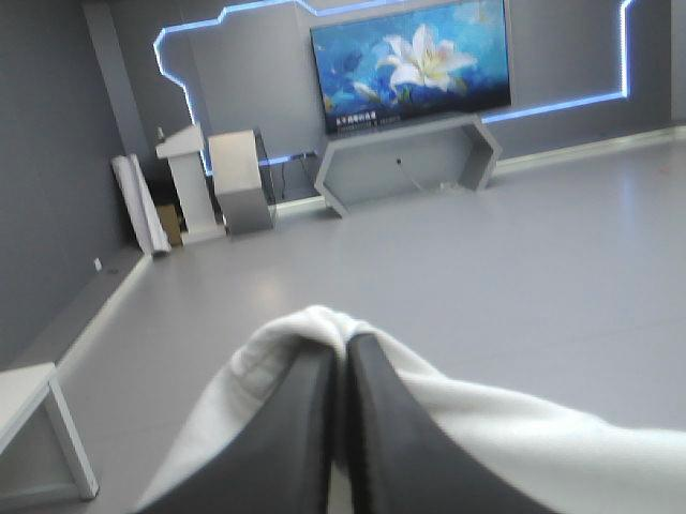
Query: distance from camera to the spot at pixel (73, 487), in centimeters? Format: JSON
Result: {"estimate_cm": 214.8}
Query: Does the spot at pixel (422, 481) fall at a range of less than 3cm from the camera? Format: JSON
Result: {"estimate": false}
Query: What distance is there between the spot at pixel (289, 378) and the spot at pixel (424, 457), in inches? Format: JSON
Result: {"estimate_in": 1.2}
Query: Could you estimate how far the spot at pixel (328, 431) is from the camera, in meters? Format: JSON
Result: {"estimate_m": 0.093}
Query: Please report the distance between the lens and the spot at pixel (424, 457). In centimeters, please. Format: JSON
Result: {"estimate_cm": 7.1}
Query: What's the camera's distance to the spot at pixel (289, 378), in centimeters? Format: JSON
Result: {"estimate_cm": 9.4}
